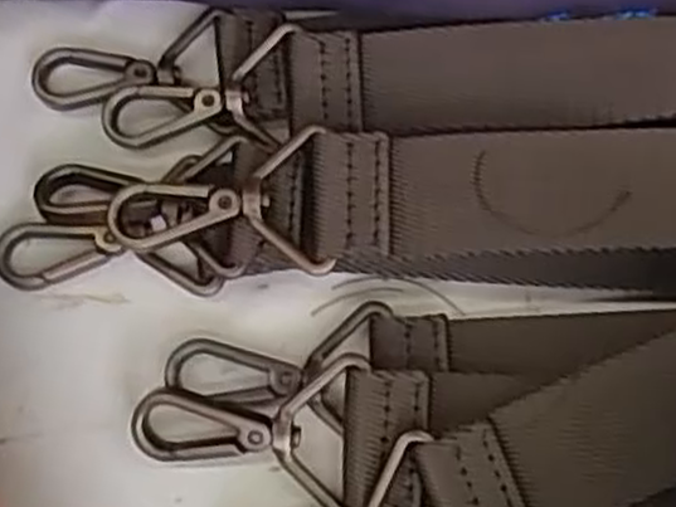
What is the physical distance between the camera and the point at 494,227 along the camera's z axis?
26.4 centimetres

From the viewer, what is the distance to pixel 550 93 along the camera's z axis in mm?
278

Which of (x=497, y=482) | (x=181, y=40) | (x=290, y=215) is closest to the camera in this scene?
(x=497, y=482)

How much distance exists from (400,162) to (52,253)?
0.106 meters

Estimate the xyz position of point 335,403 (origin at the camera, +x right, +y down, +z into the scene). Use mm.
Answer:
(-1, 40, 268)

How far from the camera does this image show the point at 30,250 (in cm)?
28.8

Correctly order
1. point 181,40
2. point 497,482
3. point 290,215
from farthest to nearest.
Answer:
point 181,40 → point 290,215 → point 497,482

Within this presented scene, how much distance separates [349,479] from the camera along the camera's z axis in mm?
261

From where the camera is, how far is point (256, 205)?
267 mm

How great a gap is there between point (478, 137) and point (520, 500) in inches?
3.82

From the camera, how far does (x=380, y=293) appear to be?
284 millimetres

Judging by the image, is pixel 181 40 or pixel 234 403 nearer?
pixel 234 403

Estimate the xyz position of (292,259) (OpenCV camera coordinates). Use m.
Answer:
(-0.012, 0.002, 0.266)

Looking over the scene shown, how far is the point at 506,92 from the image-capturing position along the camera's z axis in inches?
11.02

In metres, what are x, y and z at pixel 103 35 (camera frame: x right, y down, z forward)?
(-0.074, -0.069, 0.305)

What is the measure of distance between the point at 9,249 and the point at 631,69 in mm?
187

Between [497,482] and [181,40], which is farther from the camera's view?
[181,40]

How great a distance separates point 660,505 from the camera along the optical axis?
25.1 cm

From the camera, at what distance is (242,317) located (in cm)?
28.2

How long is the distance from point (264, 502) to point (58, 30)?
0.158 m

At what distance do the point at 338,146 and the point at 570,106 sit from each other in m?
0.069
